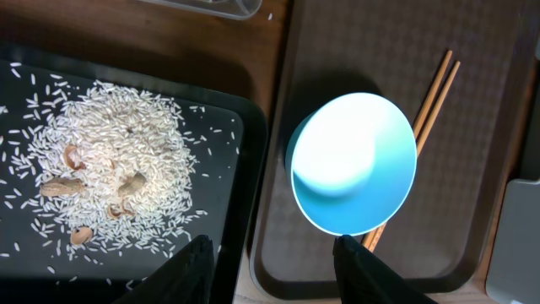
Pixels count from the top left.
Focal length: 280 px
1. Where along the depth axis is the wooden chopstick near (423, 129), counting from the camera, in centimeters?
29.8 centimeters
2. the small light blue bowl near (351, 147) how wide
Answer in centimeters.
11.7 centimeters
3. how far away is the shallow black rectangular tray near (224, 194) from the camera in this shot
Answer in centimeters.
24.2 centimeters
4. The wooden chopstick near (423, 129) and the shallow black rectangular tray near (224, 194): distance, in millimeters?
223 millimeters
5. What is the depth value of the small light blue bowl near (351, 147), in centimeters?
26.6 centimeters
